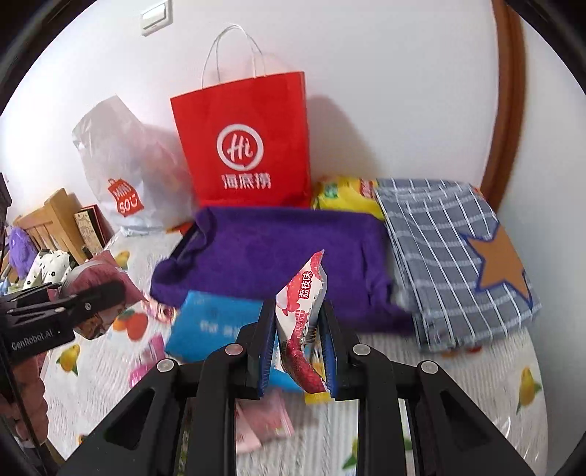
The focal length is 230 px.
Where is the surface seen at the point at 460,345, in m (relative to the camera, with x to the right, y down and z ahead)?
(0.195, 0.116, 0.199)

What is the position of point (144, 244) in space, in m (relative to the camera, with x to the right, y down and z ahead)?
(-0.337, -0.011, 0.413)

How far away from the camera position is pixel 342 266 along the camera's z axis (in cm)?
33.2

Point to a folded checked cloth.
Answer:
(454, 256)

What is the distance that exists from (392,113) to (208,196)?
1.364ft

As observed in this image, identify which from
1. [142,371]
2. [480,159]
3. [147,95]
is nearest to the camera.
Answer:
[142,371]

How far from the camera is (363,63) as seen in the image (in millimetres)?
312

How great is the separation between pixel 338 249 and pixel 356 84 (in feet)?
1.078

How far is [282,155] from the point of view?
1.119 ft

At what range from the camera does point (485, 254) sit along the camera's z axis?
29.4 cm

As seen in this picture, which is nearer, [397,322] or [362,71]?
[397,322]

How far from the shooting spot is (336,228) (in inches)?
15.28

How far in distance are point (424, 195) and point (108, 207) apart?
696 millimetres

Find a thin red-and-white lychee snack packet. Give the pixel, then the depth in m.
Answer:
[302, 319], 0.092 m

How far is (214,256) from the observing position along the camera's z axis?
0.369 meters

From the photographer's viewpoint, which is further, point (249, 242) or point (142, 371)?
point (249, 242)

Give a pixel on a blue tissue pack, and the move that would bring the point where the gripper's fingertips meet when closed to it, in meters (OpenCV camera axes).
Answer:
[212, 326], offset (-0.089, 0.044, 0.083)

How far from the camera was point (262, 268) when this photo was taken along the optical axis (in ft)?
1.129

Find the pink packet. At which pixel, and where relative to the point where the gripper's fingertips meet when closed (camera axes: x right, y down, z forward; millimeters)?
(104, 275), offset (-146, -17, -7)

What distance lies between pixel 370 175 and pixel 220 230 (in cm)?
34.6

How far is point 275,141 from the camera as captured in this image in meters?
0.325

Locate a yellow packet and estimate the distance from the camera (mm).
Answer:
[344, 196], 411 mm
